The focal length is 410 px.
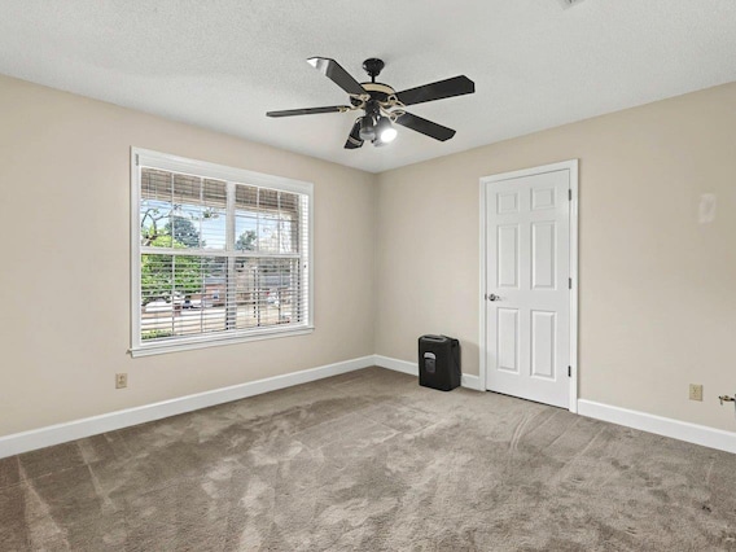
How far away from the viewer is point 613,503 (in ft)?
7.30

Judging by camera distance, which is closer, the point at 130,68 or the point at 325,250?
the point at 130,68

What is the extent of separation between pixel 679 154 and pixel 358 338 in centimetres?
371

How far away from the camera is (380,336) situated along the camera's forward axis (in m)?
5.37

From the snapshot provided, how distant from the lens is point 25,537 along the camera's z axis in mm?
1983

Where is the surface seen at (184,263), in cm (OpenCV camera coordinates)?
(-166, -11, 372)

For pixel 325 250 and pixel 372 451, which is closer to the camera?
pixel 372 451

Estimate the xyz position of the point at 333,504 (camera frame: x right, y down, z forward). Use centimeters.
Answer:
(-19, 125, 224)

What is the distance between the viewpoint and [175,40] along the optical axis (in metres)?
2.39

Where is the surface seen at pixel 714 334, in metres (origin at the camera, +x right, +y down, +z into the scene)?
(2.47, 0.42, 2.89)

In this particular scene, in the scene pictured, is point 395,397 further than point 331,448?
Yes

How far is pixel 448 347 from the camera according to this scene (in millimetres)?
4278

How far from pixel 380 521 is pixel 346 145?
8.24 ft

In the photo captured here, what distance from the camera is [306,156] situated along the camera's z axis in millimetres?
4615

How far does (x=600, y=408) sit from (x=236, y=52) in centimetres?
382

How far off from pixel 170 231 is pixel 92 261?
0.65 m

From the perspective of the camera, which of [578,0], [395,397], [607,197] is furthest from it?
[395,397]

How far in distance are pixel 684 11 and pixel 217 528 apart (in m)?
3.53

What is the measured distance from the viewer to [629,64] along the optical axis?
8.52 ft

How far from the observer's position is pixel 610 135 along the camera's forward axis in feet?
11.1

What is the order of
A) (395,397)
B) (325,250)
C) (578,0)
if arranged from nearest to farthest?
(578,0) < (395,397) < (325,250)

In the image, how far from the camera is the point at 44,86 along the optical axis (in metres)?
2.96

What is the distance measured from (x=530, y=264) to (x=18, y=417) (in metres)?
4.25
